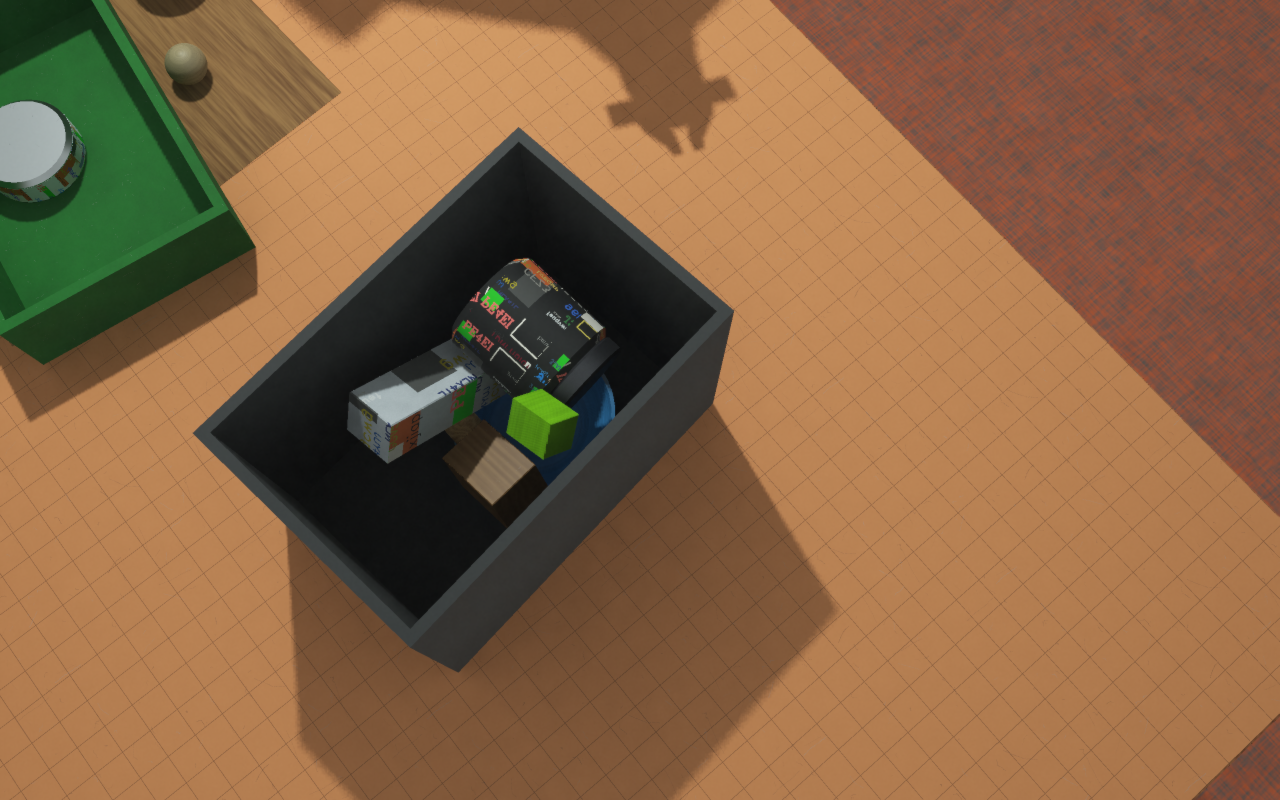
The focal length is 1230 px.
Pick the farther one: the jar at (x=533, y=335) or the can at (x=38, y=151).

The can, it's more distant.

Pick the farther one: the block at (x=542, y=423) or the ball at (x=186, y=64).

The ball, it's more distant.

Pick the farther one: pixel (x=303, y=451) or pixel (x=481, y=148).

Pixel (x=481, y=148), it's more distant.

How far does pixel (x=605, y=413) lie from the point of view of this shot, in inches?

It's about 39.2 inches away.

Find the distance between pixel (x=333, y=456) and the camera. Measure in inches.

Close to 39.1 inches.

